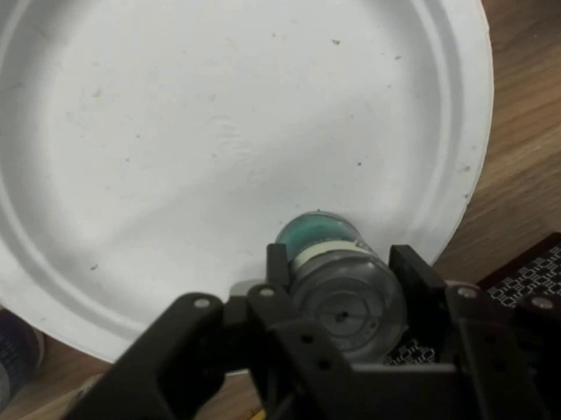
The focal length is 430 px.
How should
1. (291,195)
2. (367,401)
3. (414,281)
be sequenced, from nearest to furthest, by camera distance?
(367,401) → (414,281) → (291,195)

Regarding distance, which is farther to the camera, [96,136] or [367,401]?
[96,136]

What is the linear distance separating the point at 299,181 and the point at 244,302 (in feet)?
0.291

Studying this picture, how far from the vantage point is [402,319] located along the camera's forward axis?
0.146 meters

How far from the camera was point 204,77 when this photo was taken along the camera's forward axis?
18.8 cm

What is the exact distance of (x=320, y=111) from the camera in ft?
0.642

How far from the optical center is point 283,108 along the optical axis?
195 mm

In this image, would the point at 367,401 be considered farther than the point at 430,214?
No

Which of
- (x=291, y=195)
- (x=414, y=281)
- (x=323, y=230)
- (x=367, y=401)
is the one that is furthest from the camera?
(x=291, y=195)

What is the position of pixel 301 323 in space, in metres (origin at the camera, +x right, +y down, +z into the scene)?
(0.005, 0.027, 0.103)

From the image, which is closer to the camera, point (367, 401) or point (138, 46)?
point (367, 401)

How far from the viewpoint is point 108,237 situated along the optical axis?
19.9 centimetres

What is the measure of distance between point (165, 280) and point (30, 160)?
0.081 metres

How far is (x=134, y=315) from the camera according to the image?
0.658 ft

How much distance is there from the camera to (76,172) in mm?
190

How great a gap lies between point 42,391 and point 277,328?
18.9 cm

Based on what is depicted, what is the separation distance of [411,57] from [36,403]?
0.255 meters

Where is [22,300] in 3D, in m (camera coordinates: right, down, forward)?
(-0.113, 0.040, 0.184)

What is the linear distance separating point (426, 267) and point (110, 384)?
0.104 m

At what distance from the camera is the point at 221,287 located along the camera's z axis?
0.694 feet

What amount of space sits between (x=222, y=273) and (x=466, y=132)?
0.127 meters

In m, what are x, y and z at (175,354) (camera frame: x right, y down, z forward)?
(-0.024, 0.033, 0.096)

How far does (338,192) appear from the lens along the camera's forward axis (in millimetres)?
205
